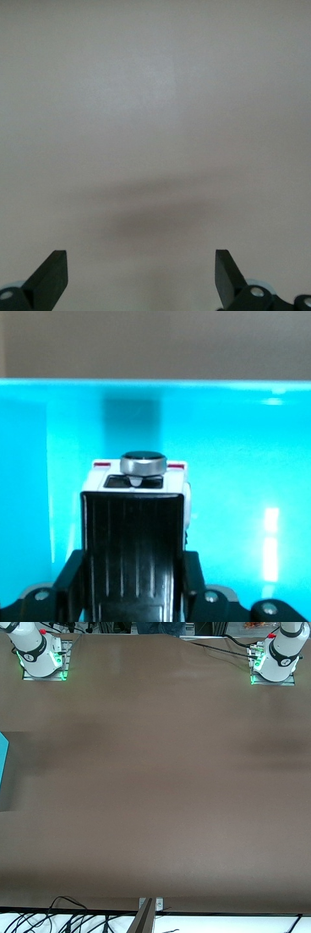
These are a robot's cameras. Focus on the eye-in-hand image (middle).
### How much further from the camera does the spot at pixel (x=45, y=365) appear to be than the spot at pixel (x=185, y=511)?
0.168 m

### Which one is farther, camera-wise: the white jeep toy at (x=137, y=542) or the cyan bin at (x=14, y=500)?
the cyan bin

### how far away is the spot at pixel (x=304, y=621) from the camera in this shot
0.104 m

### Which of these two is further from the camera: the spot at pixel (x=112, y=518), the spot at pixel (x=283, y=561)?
the spot at pixel (x=283, y=561)

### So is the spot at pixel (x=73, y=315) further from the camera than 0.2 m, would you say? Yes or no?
yes

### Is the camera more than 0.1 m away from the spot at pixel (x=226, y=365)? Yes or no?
yes

